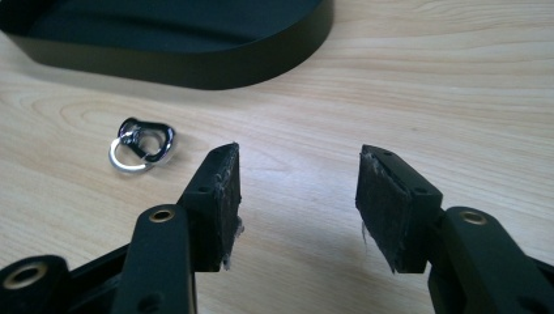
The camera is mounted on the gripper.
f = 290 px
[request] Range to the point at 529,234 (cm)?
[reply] 11.2 cm.
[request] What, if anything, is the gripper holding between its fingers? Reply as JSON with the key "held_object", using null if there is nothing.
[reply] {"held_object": null}
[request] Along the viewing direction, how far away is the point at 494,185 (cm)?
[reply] 12.5 cm.
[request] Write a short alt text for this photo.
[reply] Open gripper above a table with a small metal ring and dark tray
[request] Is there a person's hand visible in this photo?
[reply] No, there isn't.
